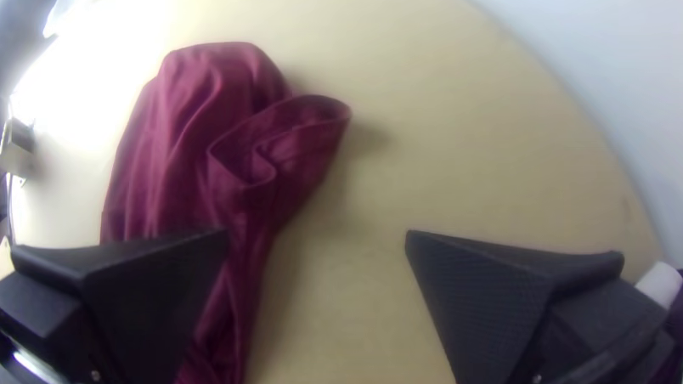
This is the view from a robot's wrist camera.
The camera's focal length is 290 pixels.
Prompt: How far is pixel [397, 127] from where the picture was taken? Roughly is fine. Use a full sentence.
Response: The depth of pixel [397, 127] is 27 centimeters.

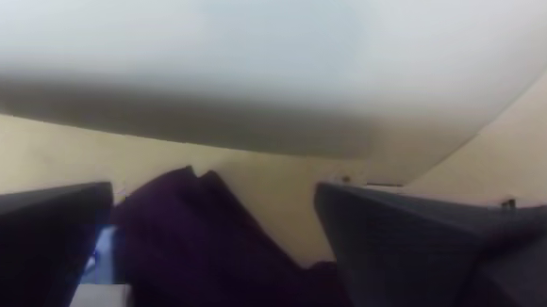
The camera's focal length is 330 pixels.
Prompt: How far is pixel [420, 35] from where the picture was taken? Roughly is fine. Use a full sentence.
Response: The depth of pixel [420, 35] is 30 centimeters.

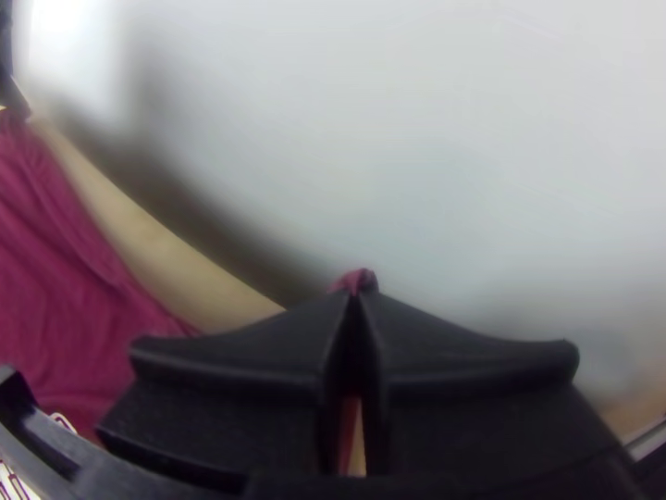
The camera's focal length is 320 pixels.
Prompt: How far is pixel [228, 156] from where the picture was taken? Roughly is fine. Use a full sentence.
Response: The depth of pixel [228, 156] is 32 centimeters.

